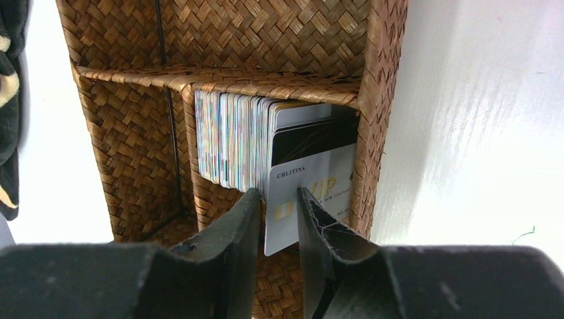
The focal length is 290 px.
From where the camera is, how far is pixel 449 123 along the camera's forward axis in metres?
0.174

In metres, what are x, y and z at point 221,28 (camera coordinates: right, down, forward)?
(-0.044, -0.099, 0.214)

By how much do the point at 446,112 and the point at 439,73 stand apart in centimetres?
2.4

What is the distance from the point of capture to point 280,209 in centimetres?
14.5

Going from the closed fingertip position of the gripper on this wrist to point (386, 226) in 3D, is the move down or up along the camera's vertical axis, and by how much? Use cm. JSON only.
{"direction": "down", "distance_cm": 3.3}

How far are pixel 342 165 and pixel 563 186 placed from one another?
12.5 centimetres

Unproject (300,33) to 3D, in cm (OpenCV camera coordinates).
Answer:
(1.4, -8.5, 19.1)

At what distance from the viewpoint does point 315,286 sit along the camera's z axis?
0.215 ft

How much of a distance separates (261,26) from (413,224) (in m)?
0.177

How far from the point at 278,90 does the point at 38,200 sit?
0.519 metres

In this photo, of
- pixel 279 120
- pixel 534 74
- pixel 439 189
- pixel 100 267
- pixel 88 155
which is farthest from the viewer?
pixel 88 155

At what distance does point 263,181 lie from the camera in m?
0.144

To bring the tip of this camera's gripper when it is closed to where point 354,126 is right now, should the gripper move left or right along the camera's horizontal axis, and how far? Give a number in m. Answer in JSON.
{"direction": "right", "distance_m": 0.043}

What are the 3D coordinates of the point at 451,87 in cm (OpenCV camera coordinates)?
(10.0, -4.3, 16.7)

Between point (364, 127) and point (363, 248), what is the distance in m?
0.056

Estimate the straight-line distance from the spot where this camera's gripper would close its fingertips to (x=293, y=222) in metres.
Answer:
0.019

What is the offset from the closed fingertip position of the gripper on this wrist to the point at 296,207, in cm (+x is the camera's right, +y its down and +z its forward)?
(1.0, 0.7, 0.1)

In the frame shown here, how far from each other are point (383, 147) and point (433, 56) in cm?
6.0

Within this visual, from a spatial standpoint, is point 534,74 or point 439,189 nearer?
point 534,74

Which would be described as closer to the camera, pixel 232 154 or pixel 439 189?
pixel 232 154

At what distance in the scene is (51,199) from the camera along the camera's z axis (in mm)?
436

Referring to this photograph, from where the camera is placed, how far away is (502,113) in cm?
16.1

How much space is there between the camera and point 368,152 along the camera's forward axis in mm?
126

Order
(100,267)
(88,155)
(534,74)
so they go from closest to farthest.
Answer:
(100,267) → (534,74) → (88,155)

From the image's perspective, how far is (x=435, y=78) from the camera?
0.555 feet

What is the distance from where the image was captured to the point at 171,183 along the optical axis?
0.283m

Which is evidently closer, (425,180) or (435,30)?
(435,30)
